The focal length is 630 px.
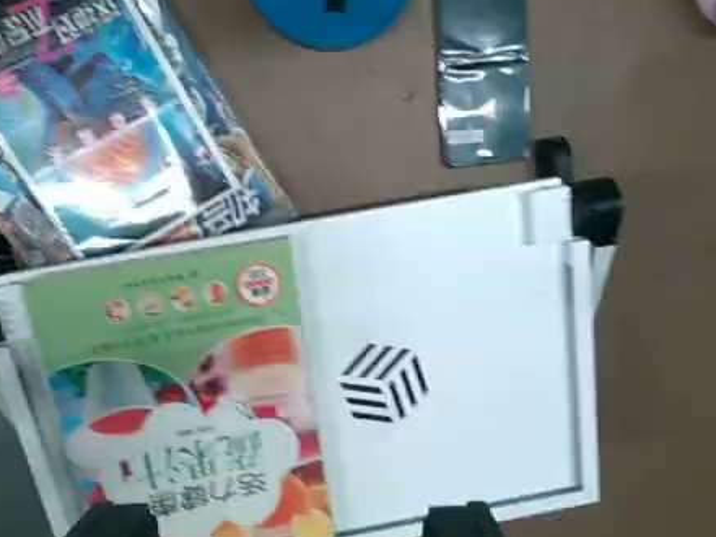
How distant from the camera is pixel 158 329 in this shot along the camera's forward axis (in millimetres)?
418

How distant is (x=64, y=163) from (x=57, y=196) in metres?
0.025

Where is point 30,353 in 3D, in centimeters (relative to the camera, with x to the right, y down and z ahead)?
(-22.2, 5.8, 41.2)

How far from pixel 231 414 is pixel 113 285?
121mm

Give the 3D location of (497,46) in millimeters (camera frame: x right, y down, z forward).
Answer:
(113, -181, 535)

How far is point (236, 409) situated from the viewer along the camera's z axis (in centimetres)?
43.9

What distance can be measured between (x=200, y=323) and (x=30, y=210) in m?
0.203

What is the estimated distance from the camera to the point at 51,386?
1.364 ft

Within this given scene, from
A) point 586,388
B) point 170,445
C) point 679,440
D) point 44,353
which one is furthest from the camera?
point 679,440

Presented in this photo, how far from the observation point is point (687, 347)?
62.0 cm

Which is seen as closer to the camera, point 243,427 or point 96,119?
point 243,427

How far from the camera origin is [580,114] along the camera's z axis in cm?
56.1

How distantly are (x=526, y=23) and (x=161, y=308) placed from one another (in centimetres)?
37.1

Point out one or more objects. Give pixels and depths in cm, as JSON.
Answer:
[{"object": "white board stand", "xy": [458, 363], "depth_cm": 46.9}, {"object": "book", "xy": [189, 401], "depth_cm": 43.3}]

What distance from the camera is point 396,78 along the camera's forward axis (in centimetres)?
53.6

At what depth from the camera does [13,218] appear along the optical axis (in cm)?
50.9

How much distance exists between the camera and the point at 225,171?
522 mm

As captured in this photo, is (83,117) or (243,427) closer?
(243,427)
